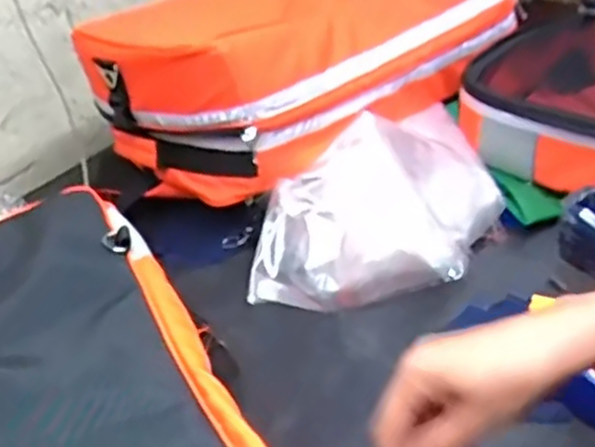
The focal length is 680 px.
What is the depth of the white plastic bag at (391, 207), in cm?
83.7
